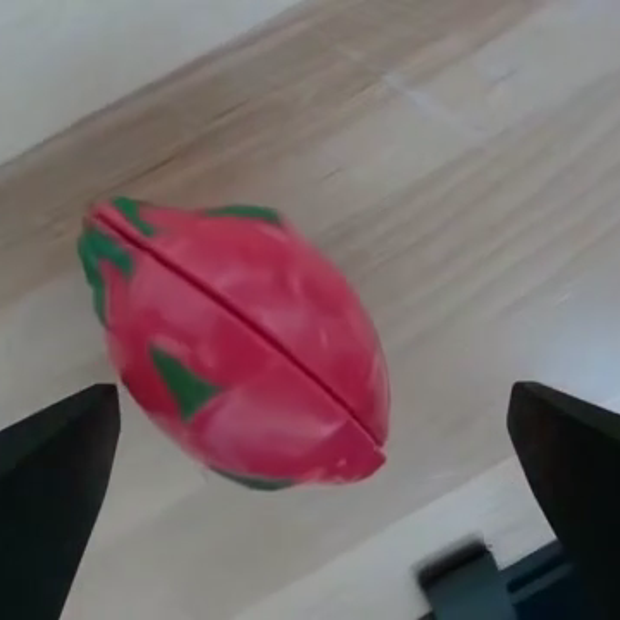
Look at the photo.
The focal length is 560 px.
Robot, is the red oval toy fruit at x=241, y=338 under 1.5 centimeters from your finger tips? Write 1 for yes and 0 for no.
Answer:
0
